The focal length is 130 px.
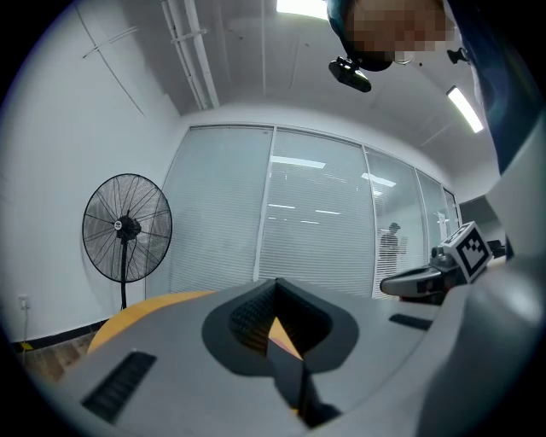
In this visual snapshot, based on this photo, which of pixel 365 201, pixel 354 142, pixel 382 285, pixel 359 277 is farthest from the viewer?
pixel 354 142

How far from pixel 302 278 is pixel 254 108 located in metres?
1.849

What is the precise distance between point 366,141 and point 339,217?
114.1 centimetres

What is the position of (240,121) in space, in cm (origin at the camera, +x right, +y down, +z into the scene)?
(-35.3, -105.1, 118.5)

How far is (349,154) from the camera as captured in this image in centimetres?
118.5

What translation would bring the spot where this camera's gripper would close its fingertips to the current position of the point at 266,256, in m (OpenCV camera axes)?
(-0.053, 0.232, 0.822)

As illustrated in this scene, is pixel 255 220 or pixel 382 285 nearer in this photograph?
pixel 382 285

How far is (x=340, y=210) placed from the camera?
103.8cm

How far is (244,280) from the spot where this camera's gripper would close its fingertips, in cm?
90.1

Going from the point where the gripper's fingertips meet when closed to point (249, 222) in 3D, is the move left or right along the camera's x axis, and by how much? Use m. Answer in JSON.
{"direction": "left", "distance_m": 0.187}

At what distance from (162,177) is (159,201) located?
42.0 centimetres

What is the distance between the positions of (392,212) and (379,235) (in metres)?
0.335

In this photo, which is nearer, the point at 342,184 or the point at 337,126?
the point at 342,184

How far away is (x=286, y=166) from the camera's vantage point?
1103 millimetres

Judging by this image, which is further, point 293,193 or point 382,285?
point 293,193

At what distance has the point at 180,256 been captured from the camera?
2.926 ft

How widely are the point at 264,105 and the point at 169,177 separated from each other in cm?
136.9

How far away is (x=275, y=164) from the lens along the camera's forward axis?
1103 mm

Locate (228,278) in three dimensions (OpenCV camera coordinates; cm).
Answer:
(-33.2, 45.3, 88.1)

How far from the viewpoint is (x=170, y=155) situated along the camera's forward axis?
1.061 meters

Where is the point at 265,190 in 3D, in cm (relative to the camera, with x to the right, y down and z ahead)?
(-5.7, -22.5, 103.8)

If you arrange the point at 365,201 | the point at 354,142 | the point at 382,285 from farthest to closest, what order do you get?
the point at 354,142 > the point at 365,201 > the point at 382,285

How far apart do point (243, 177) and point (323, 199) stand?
0.713 metres

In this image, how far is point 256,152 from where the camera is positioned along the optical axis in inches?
44.30

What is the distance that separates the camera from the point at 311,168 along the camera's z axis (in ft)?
3.647

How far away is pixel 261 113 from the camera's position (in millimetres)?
1241

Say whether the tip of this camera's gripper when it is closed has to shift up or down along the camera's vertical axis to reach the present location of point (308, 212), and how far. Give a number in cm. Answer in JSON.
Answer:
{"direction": "up", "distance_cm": 10.2}
